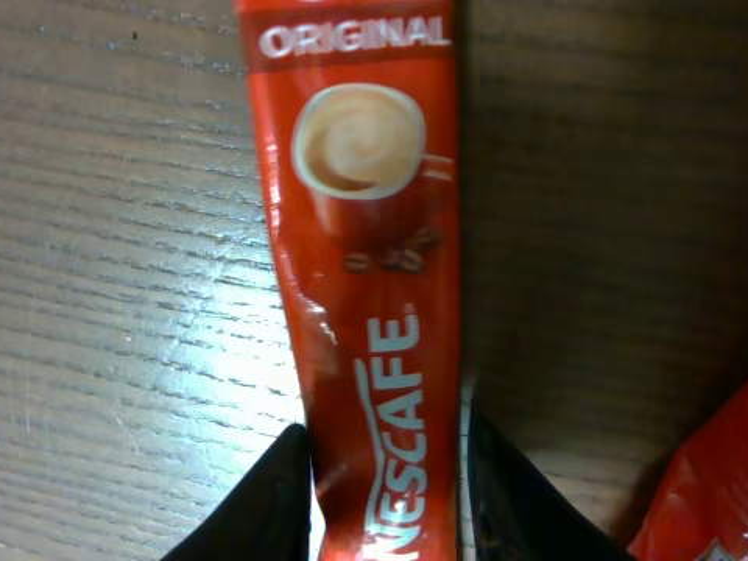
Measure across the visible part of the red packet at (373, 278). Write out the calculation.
True size ≈ 2.7 cm
Edge pixels: (279, 282), (456, 275)
Size in pixels = √((456 − 279)² + (282 − 275)²) = 177 px
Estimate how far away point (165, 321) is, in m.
0.097
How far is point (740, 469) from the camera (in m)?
0.078
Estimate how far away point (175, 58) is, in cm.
8.3
